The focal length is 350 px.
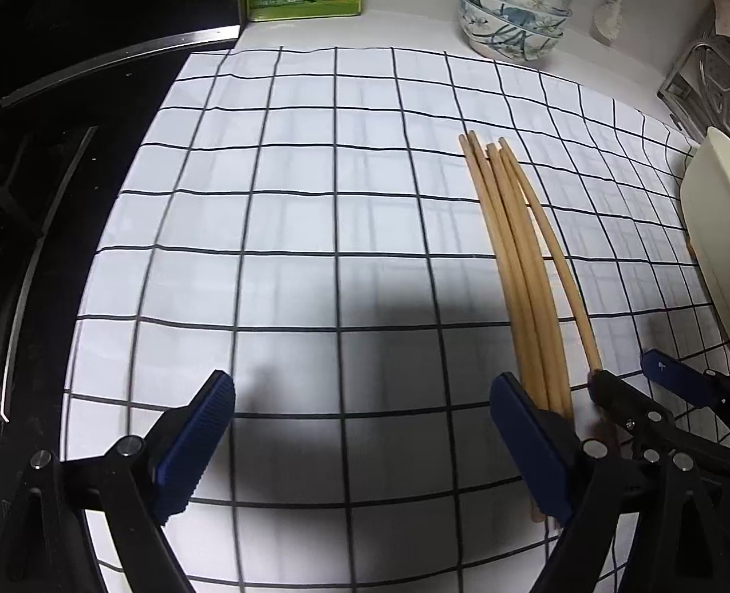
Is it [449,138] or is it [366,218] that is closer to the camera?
[366,218]

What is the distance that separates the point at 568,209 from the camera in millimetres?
210

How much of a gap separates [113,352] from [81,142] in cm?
19.9

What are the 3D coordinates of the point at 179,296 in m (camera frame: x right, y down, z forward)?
(-0.089, 0.001, 0.151)

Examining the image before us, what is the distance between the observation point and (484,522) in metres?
0.129

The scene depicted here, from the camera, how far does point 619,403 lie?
0.129m

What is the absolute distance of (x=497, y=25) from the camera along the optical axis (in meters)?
0.237

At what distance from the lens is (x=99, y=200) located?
176 millimetres

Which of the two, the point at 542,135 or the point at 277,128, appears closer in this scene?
the point at 277,128

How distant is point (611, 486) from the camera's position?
0.055 meters

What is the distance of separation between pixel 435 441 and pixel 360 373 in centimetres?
4.5

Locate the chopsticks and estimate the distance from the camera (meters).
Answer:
(518,268), 0.181 meters

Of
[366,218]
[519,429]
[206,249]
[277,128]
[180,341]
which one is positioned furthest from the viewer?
[277,128]

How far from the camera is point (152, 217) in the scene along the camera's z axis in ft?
0.538

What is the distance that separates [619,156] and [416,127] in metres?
0.214

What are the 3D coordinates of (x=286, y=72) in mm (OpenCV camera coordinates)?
(-61, -171, 226)

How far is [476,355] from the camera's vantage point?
162 millimetres

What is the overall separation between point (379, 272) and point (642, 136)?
1.154 feet
